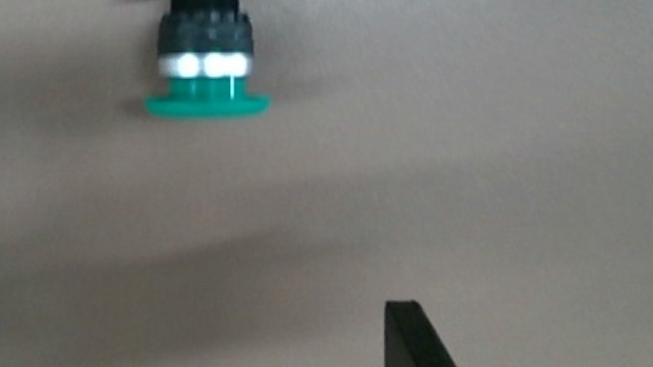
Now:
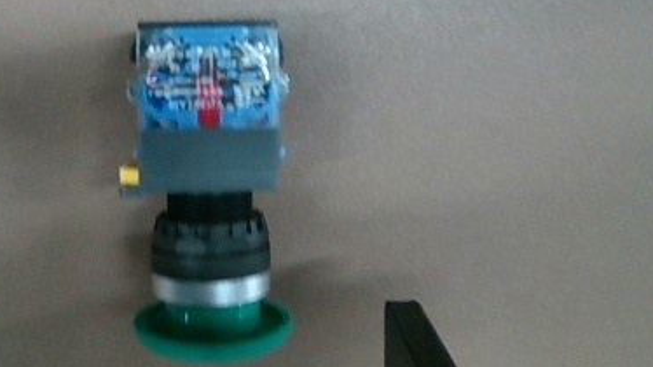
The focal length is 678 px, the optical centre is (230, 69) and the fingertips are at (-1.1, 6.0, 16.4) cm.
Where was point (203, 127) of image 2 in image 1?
out of view
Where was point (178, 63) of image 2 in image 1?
out of view
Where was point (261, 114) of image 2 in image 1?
out of view
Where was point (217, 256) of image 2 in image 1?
[210, 36]
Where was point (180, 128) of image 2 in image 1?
out of view
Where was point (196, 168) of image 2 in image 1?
out of view
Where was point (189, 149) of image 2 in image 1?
out of view
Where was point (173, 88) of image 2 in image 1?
out of view
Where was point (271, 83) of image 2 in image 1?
out of view
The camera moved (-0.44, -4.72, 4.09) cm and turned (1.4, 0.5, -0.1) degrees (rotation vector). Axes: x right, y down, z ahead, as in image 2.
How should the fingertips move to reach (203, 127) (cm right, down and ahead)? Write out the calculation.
Same point in image 1: out of view, so can't triangulate
Depth ≈ 15.3 cm
Right of the camera = (x − centre x) × depth / focal length = (203 − 230) × 15.3 / 678 = -0.6 cm
Down from the camera = (y − centre y) × depth / focal length = (127 − 69) × 15.3 / 678 = 1.3 cm
Offset = (right, down, depth) − fingertips = (-0.6, 1.3, 15.3) − (-1.1, 6.0, 16.4) = (0.5, -4.7, -1.1) cm
Between the fingers? no
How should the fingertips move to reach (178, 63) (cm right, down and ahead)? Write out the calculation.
Same point in image 1: out of view, so can't triangulate
Depth ≈ 15.2 cm
Right of the camera = (x − centre x) × depth / focal length = (178 − 230) × 15.2 / 678 = -1.2 cm
Down from the camera = (y − centre y) × depth / focal length = (63 − 69) × 15.2 / 678 = -0.1 cm
Offset = (right, down, depth) − fingertips = (-1.2, -0.1, 15.2) − (-1.1, 6.0, 16.4) = (-0.1, -6.1, -1.2) cm
Between the fingers? no
